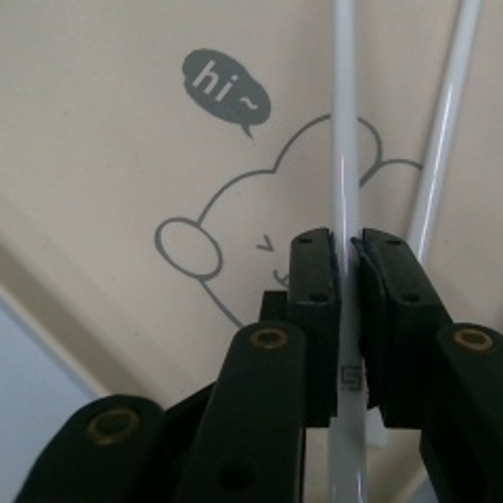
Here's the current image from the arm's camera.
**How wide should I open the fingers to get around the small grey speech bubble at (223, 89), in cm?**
Roughly 1.8 cm

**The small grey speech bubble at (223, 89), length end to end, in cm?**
Roughly 3.2 cm

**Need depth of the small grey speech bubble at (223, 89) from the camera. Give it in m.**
Roughly 0.141 m

